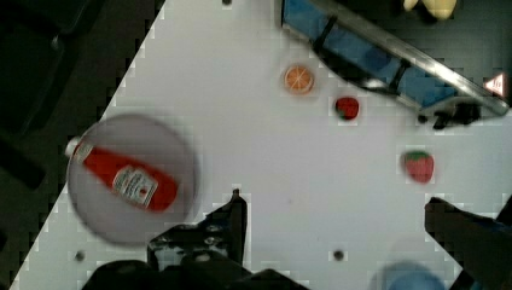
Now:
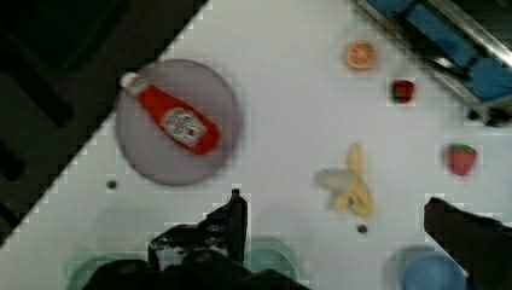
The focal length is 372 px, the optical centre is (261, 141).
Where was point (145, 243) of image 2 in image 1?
hidden
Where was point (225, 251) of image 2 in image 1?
on the gripper
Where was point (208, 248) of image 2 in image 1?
on the gripper
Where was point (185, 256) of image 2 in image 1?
on the gripper
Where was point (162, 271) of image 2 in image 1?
on the gripper
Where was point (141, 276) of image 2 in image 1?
on the gripper
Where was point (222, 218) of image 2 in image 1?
on the gripper
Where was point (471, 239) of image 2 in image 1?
on the gripper
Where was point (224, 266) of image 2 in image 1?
on the gripper
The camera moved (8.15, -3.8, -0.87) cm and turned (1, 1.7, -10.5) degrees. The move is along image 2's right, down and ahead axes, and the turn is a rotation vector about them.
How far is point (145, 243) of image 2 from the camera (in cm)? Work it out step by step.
Match in image 1: hidden, so can't triangulate
Depth by eye ~ 60.4 cm
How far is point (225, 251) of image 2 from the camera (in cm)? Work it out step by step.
Match in image 1: it moves with the camera, so can't triangulate
Depth by eye ~ 10.8 cm
